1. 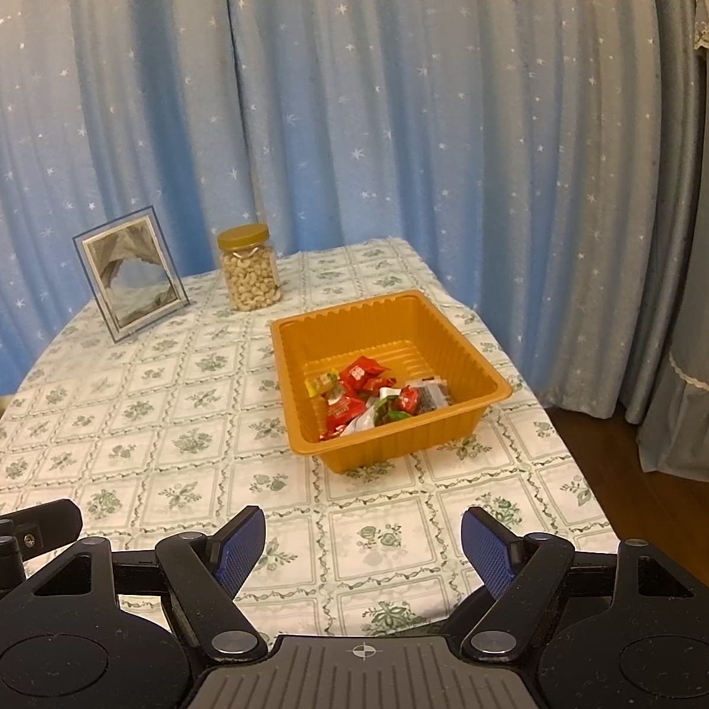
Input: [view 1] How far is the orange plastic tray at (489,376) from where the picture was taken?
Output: About 43.4 cm.
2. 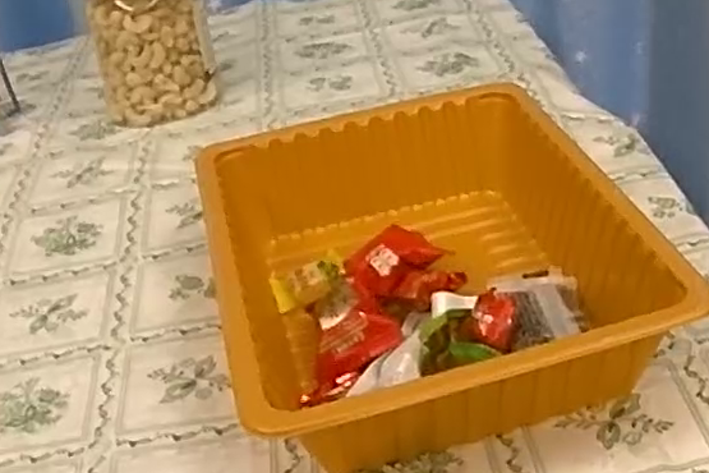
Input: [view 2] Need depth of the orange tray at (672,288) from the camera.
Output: About 42.9 cm.
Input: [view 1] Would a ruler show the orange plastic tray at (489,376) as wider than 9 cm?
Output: Yes.
